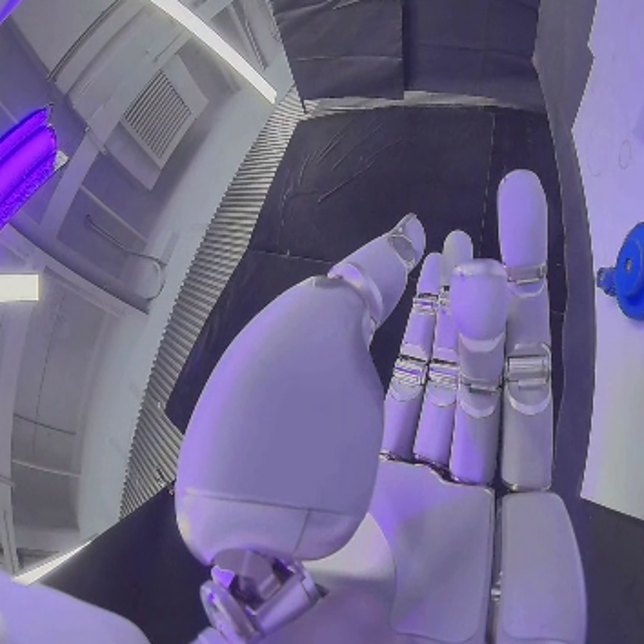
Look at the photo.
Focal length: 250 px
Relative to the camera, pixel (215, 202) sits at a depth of 1.553 m.
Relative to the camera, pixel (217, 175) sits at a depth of 1.663 m.
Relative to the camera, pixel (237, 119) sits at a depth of 1.812 m.
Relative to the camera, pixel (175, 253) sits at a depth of 1.662 m.
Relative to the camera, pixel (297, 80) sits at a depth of 1.149 m.
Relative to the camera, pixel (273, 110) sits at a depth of 1.572 m.
